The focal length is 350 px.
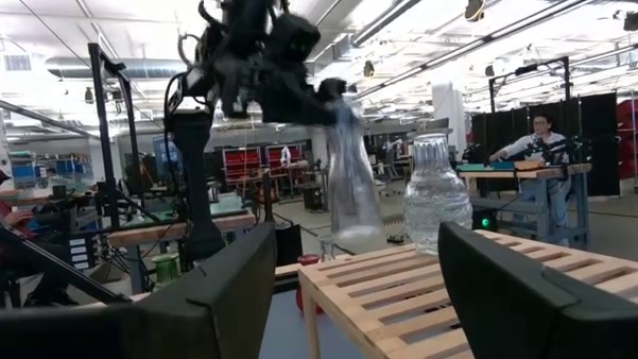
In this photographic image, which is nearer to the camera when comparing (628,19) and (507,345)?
(507,345)

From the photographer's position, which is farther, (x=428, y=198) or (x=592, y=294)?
(x=428, y=198)

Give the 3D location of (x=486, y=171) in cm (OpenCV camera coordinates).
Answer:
(165.9, -7.9, 338.5)

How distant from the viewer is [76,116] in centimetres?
452.1

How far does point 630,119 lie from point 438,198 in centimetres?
610.5

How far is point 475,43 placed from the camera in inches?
185.91

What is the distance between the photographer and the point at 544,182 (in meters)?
3.00

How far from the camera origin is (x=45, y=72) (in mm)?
4262

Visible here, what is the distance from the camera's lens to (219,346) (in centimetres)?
6.2

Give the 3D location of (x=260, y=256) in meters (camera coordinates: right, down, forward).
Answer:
(-0.014, 0.019, 0.085)

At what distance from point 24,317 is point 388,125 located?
5475 millimetres

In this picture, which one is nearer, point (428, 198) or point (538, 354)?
point (538, 354)

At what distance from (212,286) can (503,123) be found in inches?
164.06

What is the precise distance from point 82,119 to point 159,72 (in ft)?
3.90

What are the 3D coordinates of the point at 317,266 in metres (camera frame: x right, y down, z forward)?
(-0.001, 0.094, 0.376)

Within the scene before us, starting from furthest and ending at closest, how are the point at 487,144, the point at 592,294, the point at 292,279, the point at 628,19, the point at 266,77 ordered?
the point at 628,19
the point at 487,144
the point at 292,279
the point at 266,77
the point at 592,294

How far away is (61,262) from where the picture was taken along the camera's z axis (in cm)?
67.9

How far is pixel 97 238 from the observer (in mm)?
1924

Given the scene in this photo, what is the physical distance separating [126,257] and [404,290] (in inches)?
80.72

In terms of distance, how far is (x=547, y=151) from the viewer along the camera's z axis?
10.230 ft

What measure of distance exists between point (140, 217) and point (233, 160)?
8.983 ft

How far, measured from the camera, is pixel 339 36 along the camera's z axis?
4624 mm

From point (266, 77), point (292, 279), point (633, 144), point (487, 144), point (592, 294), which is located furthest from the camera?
point (633, 144)
